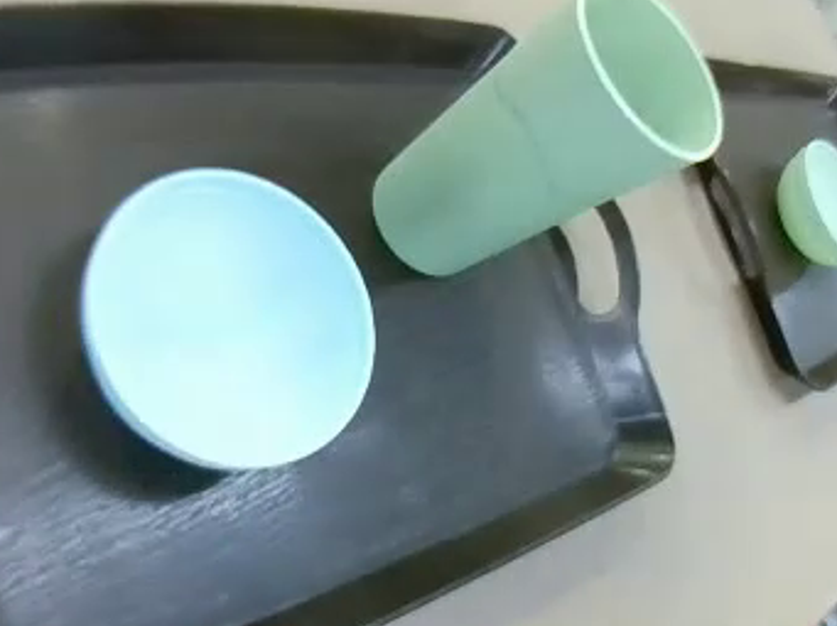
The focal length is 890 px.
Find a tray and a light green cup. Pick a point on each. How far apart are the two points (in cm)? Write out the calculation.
Tray: at (119, 587), depth ≈ 31.2 cm
Light green cup: at (605, 104), depth ≈ 33.0 cm
Difference in the image plane ≈ 26.1 cm
Depth difference = 33.0 − 31.2 = 1.8 cm
Total distance = √(difference in the image plane² + depth difference²) = √(26.1² + 1.8²) = 26.2 cm
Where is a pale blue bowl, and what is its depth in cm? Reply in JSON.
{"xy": [224, 295], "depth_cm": 33.9}
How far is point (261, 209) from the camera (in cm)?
36.4
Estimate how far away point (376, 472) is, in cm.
42.3
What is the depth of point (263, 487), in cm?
37.4
